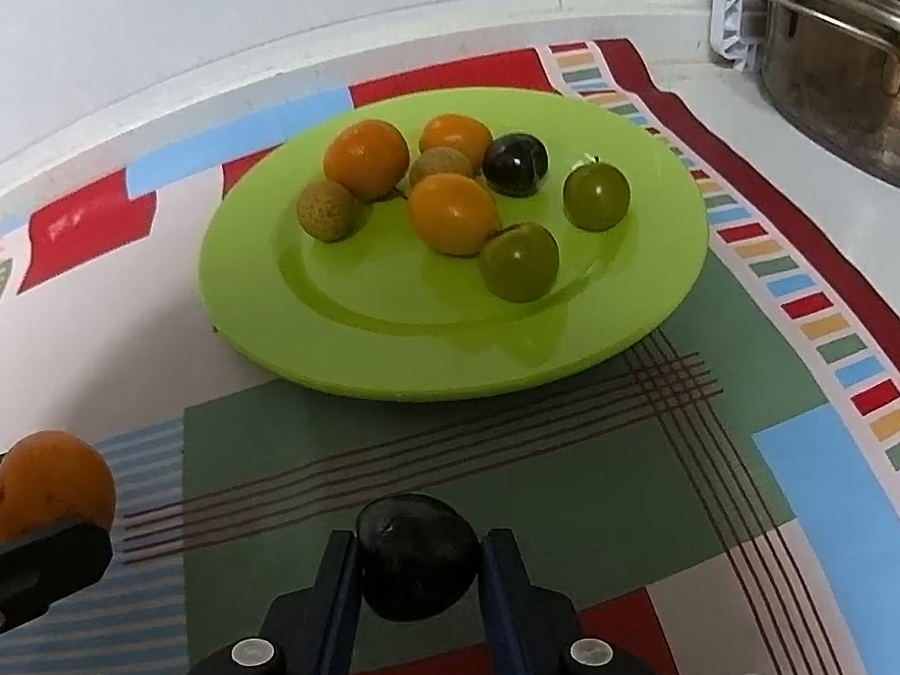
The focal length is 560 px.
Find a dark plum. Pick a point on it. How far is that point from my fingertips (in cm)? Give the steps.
Where the fingertips would meet: pixel (425, 550), depth ≈ 12.9 cm
Dark plum: pixel (417, 557), depth ≈ 11.1 cm
Forward = object depth − fingertip depth = 11.1 − 12.9 = -1.8 cm
Right of the fingertips ≈ -0.2 cm
Down from the fingertips ≈ -0.4 cm
Distance = √(forward² + right² + down²) = √((-1.8)² + (-0.2)² + (-0.4)²) = 1.9 cm
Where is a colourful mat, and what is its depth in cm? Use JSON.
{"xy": [866, 497], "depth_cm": 13.6}
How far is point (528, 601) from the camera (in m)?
0.093
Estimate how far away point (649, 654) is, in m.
0.126
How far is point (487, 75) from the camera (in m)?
0.310
